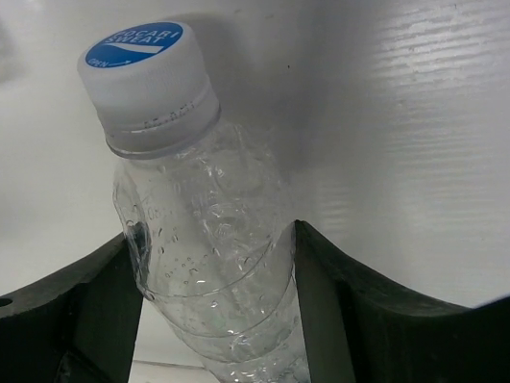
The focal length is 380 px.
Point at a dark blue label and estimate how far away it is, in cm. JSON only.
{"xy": [130, 46], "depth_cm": 9.8}
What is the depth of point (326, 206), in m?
0.170
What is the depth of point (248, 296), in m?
0.138
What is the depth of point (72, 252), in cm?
24.3
